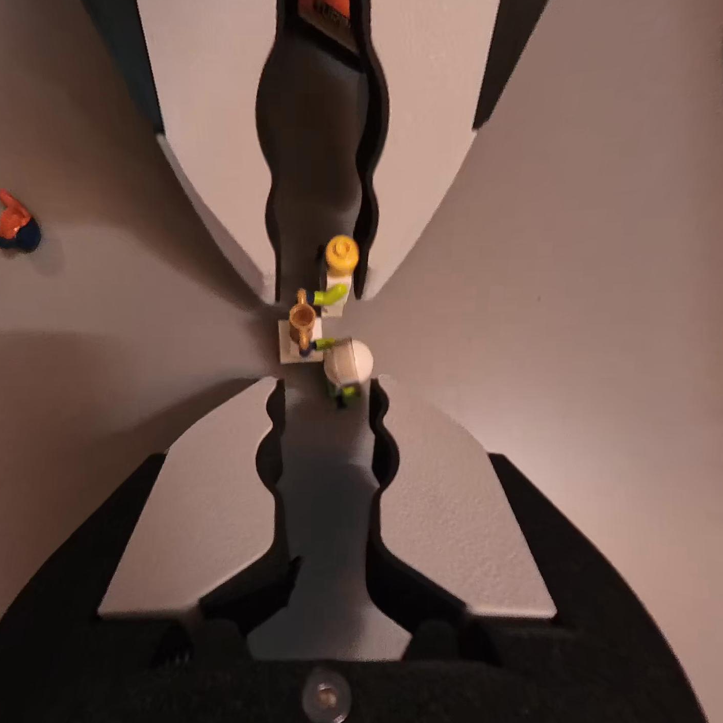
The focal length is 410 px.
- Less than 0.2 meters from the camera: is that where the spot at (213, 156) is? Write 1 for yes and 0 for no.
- 1
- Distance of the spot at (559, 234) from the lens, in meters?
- Around 0.181 meters.
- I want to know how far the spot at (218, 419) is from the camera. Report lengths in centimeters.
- Roughly 10.1 centimeters from the viewpoint.
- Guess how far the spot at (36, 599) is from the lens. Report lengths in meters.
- Roughly 0.056 meters.
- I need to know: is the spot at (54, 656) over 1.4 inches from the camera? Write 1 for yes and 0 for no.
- 1
